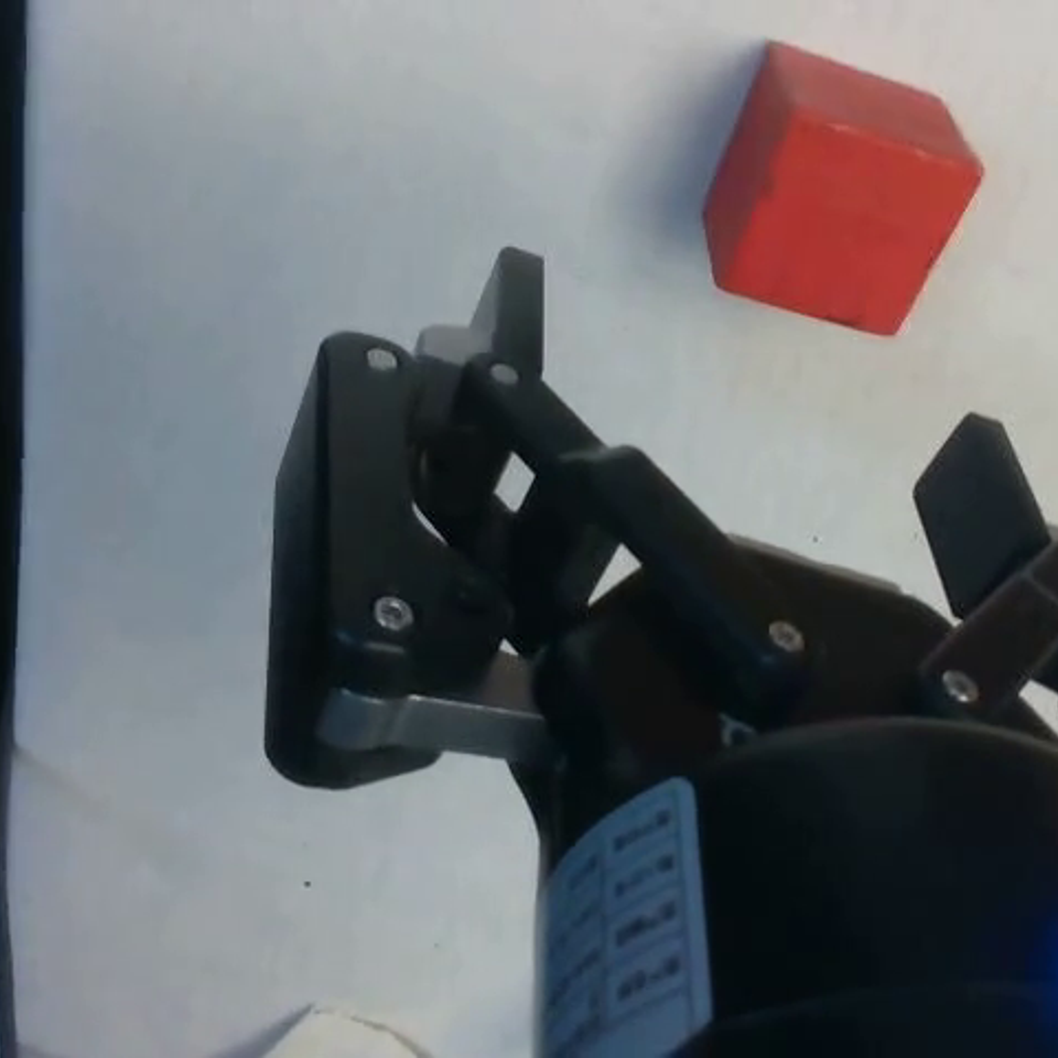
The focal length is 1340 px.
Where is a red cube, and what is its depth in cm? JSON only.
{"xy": [840, 186], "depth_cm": 32.1}
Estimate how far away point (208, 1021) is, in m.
0.63
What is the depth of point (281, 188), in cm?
37.9
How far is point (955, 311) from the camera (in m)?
0.40
